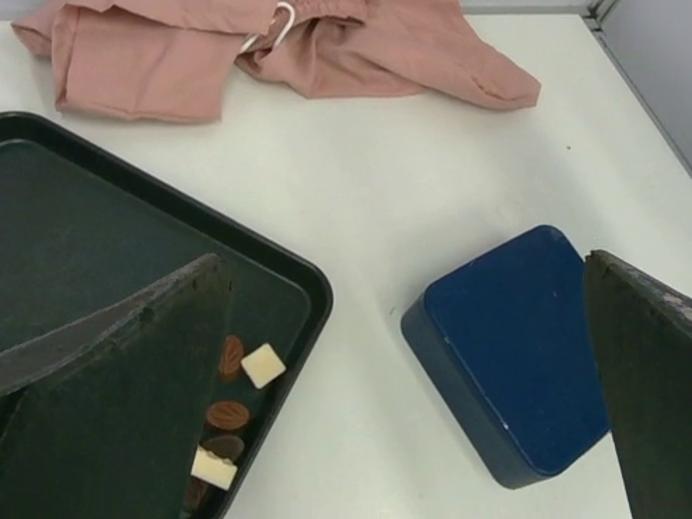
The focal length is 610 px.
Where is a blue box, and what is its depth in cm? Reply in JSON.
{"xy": [496, 335], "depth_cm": 52.3}
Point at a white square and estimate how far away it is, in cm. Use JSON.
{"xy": [265, 367], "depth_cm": 48.7}
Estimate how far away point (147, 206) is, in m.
0.55
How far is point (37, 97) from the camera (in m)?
0.57
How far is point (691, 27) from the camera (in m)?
0.91
